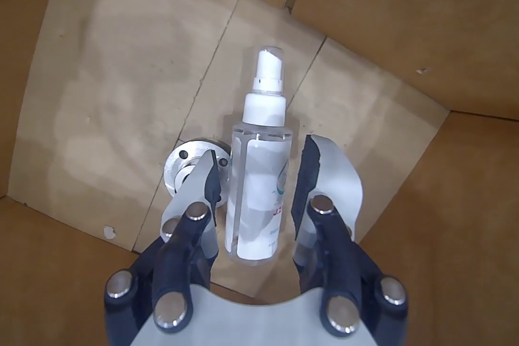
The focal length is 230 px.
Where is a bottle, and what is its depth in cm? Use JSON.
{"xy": [261, 140], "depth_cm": 12.6}
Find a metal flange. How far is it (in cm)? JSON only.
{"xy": [180, 163], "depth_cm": 16.5}
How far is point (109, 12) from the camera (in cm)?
14.2
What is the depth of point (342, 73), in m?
0.155
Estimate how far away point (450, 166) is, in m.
0.146
